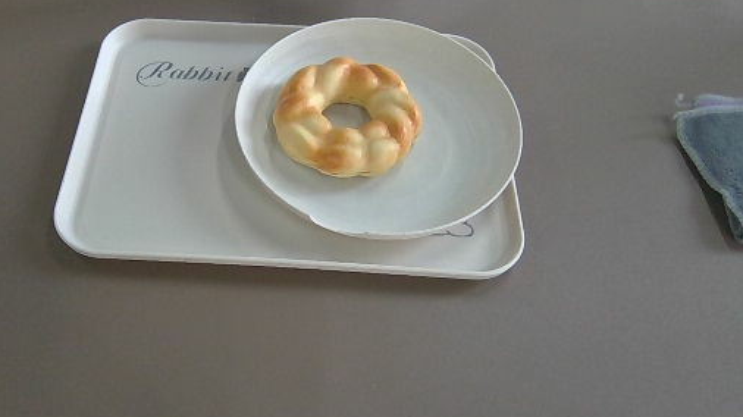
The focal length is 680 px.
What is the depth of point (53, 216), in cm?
45.9
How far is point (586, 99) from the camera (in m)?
0.537
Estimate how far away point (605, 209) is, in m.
0.477
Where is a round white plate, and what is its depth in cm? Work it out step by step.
Pixel: (460, 163)
Opposite edges: (237, 129), (520, 129)
Size in pixels = 520 − 237 = 283 px
Actual size ≈ 20.6 cm
Depth = focal length × actual size / size in pixels = 680 × 20.6 / 283 = 49.5 cm
